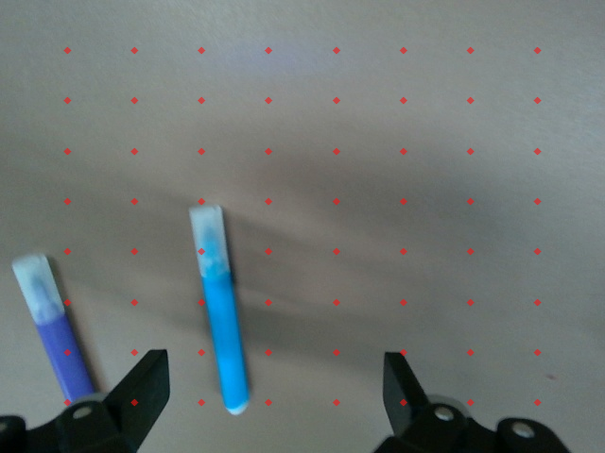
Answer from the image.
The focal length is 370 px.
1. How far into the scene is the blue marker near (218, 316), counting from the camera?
approx. 20.0 cm
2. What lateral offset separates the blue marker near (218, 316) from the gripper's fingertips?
left: 3.6 cm
